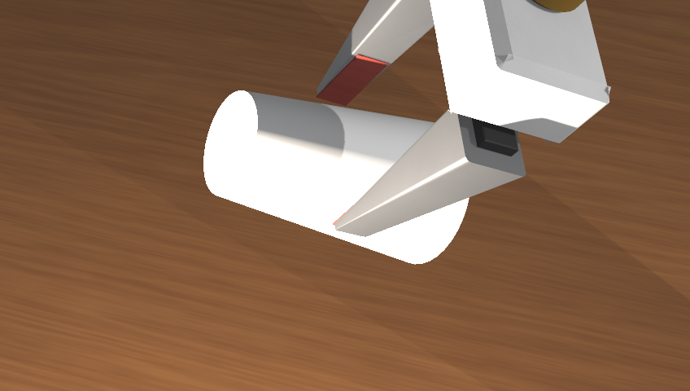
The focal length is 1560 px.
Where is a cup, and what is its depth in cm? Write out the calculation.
Pixel: (319, 167)
Opposite edges: (316, 229), (358, 110)
Apparent size = √((358 - 316)² + (229 - 110)²) = 126 px
True size ≈ 6.0 cm
Distance from the camera = focal length · true size / apparent size = 1560 · 6.0 / 126 = 74.3 cm
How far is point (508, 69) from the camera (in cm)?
60.8
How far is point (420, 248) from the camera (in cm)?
75.9
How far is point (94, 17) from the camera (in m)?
1.525
